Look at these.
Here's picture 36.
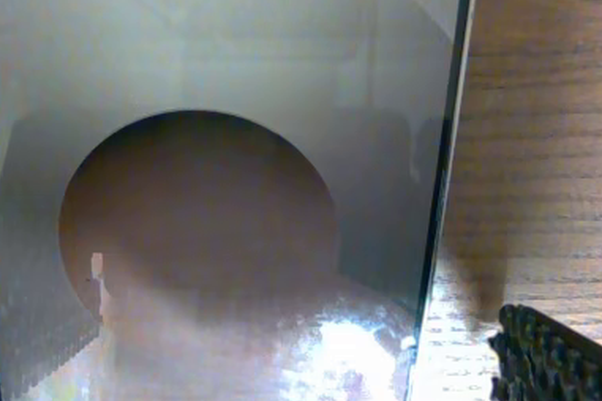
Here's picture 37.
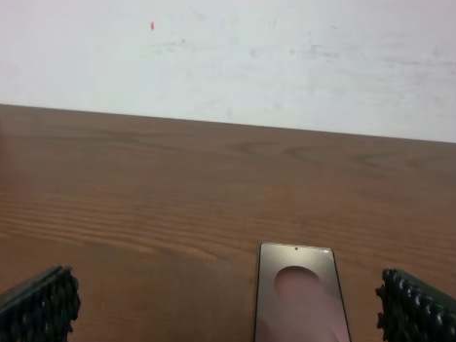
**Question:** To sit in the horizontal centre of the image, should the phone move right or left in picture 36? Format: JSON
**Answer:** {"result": "right"}

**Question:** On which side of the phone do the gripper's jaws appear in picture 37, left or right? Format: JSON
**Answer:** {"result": "left"}

